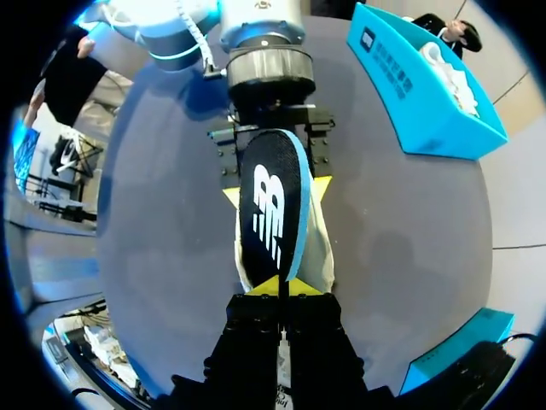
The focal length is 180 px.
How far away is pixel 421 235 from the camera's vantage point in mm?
228

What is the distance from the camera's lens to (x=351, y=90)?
269 millimetres

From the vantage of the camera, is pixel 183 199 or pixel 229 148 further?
pixel 183 199

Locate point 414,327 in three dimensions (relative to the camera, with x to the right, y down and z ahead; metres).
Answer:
(0.230, 0.208, 0.203)

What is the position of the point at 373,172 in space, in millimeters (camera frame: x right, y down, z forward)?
(134, -56, 244)

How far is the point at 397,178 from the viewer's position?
24.2 centimetres

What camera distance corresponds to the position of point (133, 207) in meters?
0.239

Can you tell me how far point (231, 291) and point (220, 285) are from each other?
18 mm

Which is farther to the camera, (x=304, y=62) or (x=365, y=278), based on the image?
(x=365, y=278)

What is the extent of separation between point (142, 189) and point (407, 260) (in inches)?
18.04

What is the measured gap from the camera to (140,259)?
0.226m

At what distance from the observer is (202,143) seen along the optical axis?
0.833ft

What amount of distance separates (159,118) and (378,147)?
1.376ft

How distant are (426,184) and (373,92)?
0.669 ft

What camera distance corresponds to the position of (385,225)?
9.13 inches

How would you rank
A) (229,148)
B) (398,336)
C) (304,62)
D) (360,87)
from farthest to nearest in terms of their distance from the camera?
(360,87) > (398,336) > (229,148) > (304,62)

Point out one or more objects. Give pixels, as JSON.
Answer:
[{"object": "dark insole", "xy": [270, 213]}]

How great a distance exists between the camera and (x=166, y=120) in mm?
265
